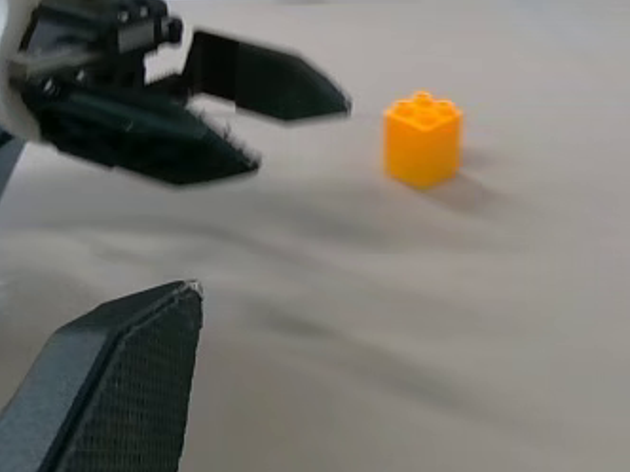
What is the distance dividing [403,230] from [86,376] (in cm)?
30.0

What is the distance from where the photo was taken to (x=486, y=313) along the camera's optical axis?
311 millimetres

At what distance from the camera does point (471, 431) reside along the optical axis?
0.259 metres

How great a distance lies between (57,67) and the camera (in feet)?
0.914

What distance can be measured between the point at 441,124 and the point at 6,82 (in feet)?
0.653

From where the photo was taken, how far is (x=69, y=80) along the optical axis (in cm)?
28.0

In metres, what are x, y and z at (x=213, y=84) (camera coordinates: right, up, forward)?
(-0.044, 0.067, 0.336)

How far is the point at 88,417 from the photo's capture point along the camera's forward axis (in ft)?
0.225

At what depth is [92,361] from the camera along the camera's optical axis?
7.5cm

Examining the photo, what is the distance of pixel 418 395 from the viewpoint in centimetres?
27.4

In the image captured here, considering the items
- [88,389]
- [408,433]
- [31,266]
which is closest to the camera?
[88,389]

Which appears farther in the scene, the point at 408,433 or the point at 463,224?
the point at 463,224

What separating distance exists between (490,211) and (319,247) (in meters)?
0.093

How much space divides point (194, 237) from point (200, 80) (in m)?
0.075

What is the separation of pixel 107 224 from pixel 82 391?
1.039 ft

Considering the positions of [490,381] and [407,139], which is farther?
[407,139]

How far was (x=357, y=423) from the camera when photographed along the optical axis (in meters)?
0.264

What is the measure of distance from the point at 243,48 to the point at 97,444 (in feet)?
0.891

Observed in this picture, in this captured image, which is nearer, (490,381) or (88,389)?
(88,389)

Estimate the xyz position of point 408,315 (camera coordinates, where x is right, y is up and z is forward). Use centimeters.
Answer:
(3.9, -3.3, 31.2)

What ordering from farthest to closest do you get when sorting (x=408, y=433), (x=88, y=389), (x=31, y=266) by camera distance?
(x=31, y=266), (x=408, y=433), (x=88, y=389)

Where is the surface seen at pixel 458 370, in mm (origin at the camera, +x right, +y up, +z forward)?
(55, -51, 283)

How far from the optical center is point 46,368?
7.5cm
